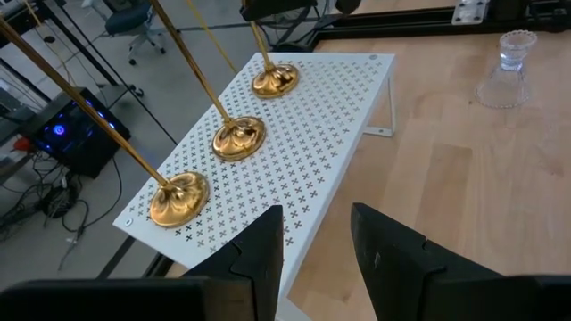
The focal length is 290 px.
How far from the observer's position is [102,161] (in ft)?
7.06

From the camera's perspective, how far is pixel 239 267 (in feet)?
0.20

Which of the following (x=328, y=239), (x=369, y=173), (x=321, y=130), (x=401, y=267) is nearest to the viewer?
(x=401, y=267)

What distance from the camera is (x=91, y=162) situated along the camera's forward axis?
208.9 cm

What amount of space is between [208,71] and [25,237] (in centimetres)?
181.6

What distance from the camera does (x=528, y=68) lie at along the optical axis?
1.472ft

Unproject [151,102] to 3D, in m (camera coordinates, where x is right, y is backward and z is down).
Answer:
(-1.214, -2.552, -0.544)

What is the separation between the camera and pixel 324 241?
1.234 feet

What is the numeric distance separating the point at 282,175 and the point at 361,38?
1.610 ft

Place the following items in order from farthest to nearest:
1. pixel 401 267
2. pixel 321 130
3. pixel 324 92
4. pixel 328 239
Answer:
1. pixel 328 239
2. pixel 324 92
3. pixel 321 130
4. pixel 401 267

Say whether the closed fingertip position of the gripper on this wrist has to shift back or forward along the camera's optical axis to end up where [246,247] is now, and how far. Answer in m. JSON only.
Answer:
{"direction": "back", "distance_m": 0.038}

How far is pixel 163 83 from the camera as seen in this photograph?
270.5cm

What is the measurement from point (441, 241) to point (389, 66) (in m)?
0.21

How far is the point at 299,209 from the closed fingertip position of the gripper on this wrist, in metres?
0.15

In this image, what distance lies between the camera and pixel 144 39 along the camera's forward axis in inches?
131.85

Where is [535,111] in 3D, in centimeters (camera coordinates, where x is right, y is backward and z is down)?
(34.7, -40.0, -7.3)

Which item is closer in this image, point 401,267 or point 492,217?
point 401,267

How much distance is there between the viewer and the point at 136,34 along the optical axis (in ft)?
10.32

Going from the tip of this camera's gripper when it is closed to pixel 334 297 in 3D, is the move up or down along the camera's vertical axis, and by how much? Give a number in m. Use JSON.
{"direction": "down", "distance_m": 0.135}

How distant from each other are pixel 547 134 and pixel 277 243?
17.81 inches

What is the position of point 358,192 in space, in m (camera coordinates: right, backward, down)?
(0.099, -0.407, 0.041)

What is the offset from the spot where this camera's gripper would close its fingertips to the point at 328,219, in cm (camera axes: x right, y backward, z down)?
(4.6, -28.5, 5.8)

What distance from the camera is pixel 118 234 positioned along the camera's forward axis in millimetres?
1682

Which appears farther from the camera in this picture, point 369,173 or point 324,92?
point 369,173

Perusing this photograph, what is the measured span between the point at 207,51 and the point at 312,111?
112.17 inches

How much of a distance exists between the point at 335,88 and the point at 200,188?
191 millimetres
